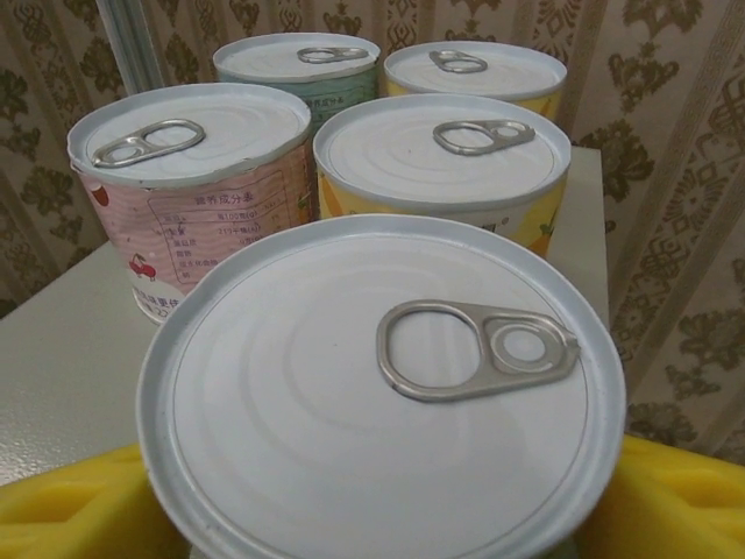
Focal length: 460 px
For a narrow frame that holds only half the photo, left or right, which half should go in so the yellow can at column 524, row 76 is included?
1: right
2: left
-> 1
What sign is the yellow can at column 524, row 76's horizontal offset from centre if rightward counts as positive, positive or negative?
1: positive
2: negative
-> 1
